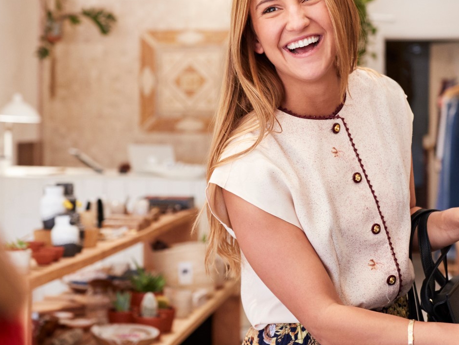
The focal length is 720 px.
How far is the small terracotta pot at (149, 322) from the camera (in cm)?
317.2
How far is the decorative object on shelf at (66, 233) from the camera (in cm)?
278.1
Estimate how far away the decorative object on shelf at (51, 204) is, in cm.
305.3
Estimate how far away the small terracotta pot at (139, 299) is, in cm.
332.6
